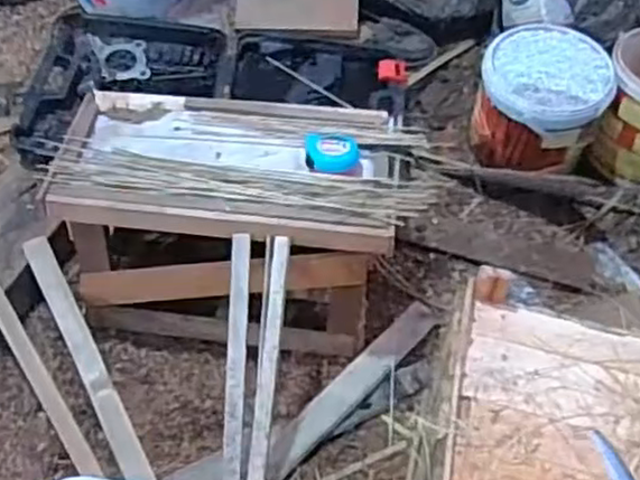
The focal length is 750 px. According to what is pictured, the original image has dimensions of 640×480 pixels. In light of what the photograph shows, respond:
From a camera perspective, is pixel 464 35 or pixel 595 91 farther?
pixel 464 35

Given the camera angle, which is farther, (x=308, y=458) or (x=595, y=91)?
(x=595, y=91)

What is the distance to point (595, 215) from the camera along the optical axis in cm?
112.7

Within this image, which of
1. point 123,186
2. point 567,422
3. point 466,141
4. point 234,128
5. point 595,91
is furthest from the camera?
point 466,141

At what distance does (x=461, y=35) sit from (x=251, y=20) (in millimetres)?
376

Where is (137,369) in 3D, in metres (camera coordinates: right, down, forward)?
(-0.230, 0.162, 0.953)

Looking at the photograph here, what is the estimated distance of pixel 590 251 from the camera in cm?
108.2

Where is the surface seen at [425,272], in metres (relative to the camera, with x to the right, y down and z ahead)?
(0.144, 0.043, 1.051)

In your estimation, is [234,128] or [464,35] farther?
[464,35]

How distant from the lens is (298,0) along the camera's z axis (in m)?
1.249

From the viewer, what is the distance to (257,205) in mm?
816

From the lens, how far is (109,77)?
1148 millimetres

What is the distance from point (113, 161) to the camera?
33.75 inches

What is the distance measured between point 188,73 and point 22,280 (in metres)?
0.448

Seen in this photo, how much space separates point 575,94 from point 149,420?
71.7 cm

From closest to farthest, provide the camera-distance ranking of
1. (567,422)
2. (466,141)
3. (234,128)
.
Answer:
(567,422)
(234,128)
(466,141)

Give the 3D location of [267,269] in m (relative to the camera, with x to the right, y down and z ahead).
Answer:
(-0.057, 0.030, 0.810)

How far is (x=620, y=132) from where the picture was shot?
1118 mm

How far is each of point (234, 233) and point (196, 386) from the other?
23.6 centimetres

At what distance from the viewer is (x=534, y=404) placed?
2.128 ft

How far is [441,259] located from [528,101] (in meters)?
0.253

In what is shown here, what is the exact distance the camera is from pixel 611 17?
4.153 ft

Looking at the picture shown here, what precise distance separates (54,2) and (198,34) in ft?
1.088
